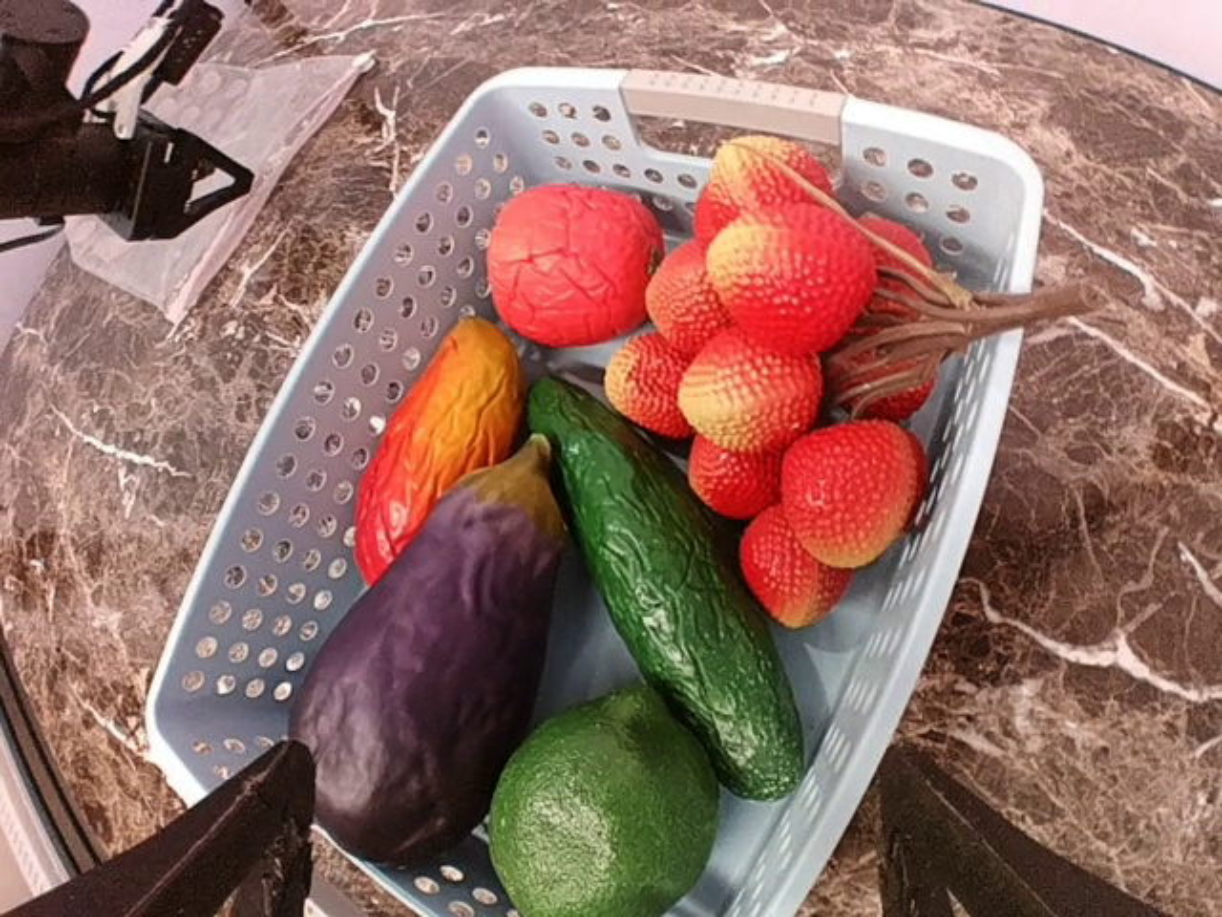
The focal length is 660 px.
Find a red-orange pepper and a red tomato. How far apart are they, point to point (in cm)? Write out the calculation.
Red-orange pepper: at (436, 446), depth ≈ 22.7 cm
Red tomato: at (575, 258), depth ≈ 22.1 cm
Gap in the image plane ≈ 8.2 cm
Depth gap = 22.7 − 22.1 = 0.6 cm
Total distance = √(gap in the image plane² + depth gap²) = √(8.2² + 0.6²) = 8.2 cm
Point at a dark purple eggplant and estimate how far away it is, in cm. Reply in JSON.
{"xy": [430, 690], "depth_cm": 17.4}
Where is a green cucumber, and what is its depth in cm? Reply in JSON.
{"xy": [669, 575], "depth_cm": 19.1}
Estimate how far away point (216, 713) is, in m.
0.207
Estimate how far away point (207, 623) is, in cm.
20.0
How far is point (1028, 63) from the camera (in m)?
0.248
